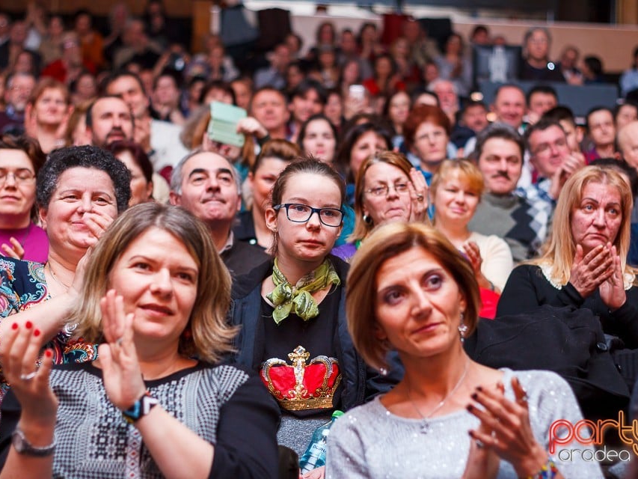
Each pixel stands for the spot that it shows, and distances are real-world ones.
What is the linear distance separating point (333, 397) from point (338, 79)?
20.0 ft

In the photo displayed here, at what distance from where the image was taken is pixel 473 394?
167cm

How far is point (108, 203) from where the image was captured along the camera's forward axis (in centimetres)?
274

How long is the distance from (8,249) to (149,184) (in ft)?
3.45

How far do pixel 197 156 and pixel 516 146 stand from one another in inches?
68.6

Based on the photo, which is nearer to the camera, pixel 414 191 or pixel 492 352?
pixel 492 352

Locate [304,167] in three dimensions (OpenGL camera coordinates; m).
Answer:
(-0.05, 0.24, -2.95)

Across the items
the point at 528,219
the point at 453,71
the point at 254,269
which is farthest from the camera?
the point at 453,71

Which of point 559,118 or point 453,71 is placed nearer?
point 559,118

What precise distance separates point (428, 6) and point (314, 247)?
9792 millimetres

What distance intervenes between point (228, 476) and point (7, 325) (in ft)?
2.24

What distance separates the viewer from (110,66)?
30.4 feet

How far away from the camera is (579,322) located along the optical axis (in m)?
2.57

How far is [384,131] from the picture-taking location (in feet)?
15.2

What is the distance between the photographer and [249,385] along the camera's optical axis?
2.03m

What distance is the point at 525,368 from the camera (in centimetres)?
237

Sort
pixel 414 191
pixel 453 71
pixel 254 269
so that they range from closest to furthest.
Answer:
pixel 254 269 → pixel 414 191 → pixel 453 71

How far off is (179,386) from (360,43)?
7815mm

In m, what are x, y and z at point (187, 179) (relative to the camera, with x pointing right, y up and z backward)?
(-0.54, 0.25, -3.60)

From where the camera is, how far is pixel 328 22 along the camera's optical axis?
9493 millimetres

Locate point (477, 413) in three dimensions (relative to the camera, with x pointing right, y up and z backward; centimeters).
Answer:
(29, -32, -165)

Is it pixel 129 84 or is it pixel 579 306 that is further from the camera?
pixel 129 84

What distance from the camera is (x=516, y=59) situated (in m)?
9.25
